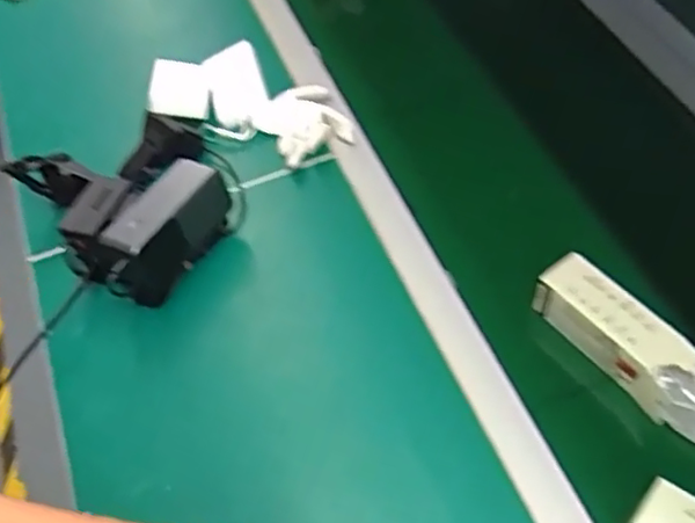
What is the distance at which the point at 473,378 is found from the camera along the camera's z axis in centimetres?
61.4

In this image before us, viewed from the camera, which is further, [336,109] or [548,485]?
[336,109]

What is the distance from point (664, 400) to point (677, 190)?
32.0 centimetres

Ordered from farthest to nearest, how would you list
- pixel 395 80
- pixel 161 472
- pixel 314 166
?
pixel 395 80, pixel 314 166, pixel 161 472

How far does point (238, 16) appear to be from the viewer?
1038 mm

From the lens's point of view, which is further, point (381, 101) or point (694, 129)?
point (381, 101)

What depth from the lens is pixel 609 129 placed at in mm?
850

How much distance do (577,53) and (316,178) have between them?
40.6 cm

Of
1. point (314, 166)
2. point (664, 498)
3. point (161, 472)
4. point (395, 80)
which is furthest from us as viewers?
point (395, 80)

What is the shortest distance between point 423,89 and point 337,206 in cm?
22.4

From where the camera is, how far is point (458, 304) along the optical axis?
26.02 inches

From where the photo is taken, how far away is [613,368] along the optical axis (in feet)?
1.932

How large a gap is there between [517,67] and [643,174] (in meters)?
0.310

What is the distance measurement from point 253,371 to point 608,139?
1.716 ft

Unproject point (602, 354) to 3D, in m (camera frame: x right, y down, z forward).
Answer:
(0.227, 0.082, 0.594)

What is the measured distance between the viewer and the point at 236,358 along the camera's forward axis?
68.4 cm

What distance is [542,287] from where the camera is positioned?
624mm

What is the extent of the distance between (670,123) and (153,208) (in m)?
0.564

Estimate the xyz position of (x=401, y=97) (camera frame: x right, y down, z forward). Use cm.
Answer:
(7.1, -20.7, 91.5)

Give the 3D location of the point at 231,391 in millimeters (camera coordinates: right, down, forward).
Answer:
(-112, 126, 660)

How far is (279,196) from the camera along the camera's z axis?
0.794 meters

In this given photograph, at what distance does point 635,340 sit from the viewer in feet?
1.883

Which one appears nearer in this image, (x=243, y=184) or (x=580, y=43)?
(x=243, y=184)
